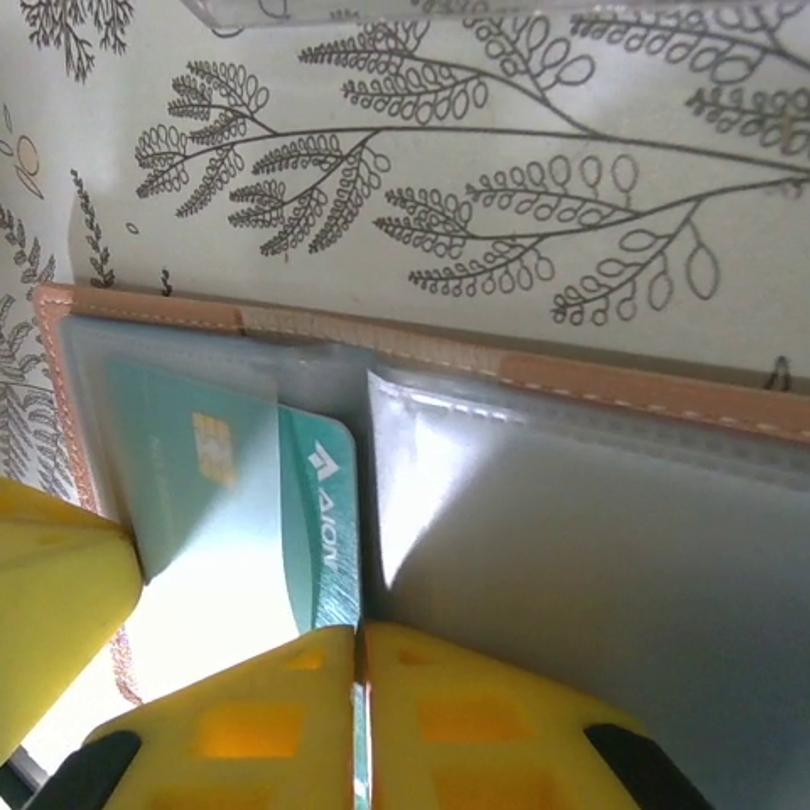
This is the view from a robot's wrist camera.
**Question:** What is the remaining forward travel for the fingers to reach the teal credit card near (x=255, y=507)? Tell me briefly.
**Answer:** The teal credit card near (x=255, y=507) is 1.7 centimeters ahead.

**Question:** Looking at the image, does the teal credit card near (x=255, y=507) sit to the right of the end effector? Yes or no?
**Answer:** No

**Question:** Work out whether, in its camera frame, the gripper shifts up or down to point straight at the teal credit card near (x=255, y=507). Tell me briefly.
**Answer:** Camera frame says up.

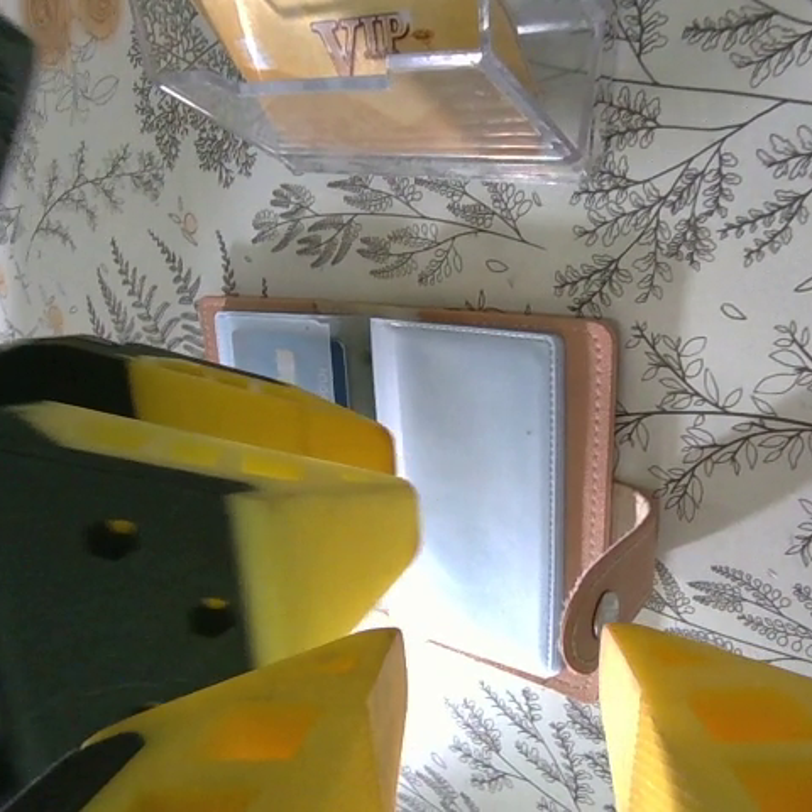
**Question:** What is the remaining forward travel for the fingers to reach the card? Tell me briefly.
**Answer:** The card is 12.5 centimeters ahead.

**Question:** Looking at the image, does the card sit to the right of the end effector? Yes or no?
**Answer:** No

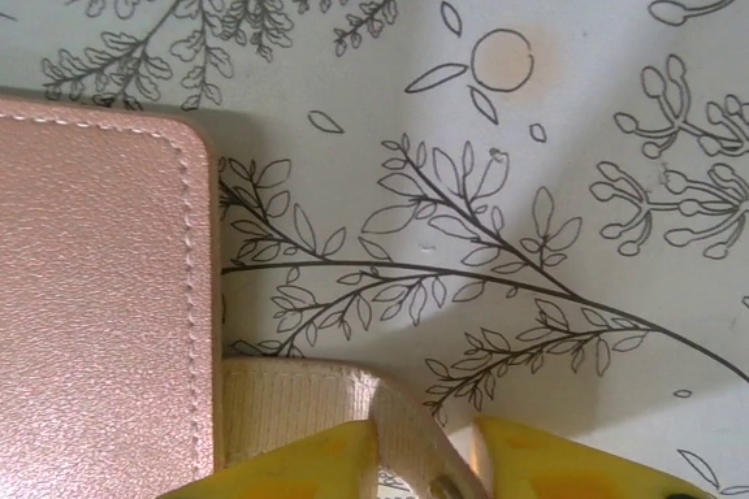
**Question:** Looking at the image, does the snap strap near (x=293, y=408) sit to the right of the end effector? Yes or no?
**Answer:** No

